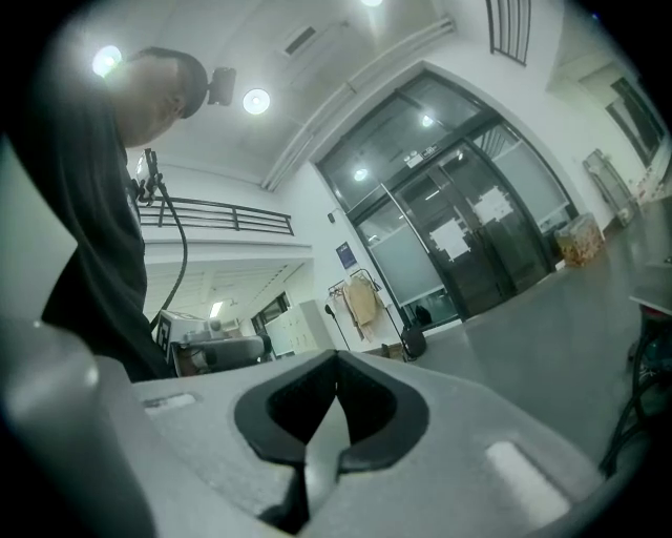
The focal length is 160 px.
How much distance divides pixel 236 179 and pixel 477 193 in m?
4.603

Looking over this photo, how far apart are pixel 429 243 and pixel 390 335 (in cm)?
158.9

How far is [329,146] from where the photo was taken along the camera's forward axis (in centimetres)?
306.7

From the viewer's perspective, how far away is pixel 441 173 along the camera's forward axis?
1994mm

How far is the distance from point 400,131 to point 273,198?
315.8 centimetres

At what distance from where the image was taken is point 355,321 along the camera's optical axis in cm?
230.4

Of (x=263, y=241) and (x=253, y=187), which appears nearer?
(x=263, y=241)

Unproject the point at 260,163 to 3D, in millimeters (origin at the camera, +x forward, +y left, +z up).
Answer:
(3055, 1809, 2457)

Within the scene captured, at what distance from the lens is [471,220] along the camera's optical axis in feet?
6.041

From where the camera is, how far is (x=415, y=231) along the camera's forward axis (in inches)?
91.30

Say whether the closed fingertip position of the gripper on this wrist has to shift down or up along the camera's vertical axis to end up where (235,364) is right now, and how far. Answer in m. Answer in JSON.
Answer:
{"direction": "down", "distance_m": 0.051}

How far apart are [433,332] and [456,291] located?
2.453ft

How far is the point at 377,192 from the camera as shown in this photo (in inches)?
102.17

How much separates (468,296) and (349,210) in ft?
8.375

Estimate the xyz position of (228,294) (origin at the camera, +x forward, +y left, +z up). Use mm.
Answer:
(3372, 2687, -619)

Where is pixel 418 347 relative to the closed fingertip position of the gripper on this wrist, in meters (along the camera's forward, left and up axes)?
(1.777, -1.079, -1.001)

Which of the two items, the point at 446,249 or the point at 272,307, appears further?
the point at 272,307

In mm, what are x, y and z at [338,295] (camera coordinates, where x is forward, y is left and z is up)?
(2702, 6, -458)

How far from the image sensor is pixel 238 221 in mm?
2444

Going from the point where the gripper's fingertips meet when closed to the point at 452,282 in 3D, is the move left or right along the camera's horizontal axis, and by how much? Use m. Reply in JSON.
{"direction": "right", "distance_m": 1.707}

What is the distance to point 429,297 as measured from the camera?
2318 millimetres

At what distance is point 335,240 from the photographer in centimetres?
288.5

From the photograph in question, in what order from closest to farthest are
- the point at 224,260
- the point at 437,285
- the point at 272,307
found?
the point at 224,260, the point at 437,285, the point at 272,307

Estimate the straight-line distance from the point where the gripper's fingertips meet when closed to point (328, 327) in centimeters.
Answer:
317.9

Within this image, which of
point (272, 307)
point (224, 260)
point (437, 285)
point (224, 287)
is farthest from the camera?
point (272, 307)

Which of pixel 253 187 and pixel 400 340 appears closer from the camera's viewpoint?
pixel 400 340

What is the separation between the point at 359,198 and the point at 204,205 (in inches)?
108.85
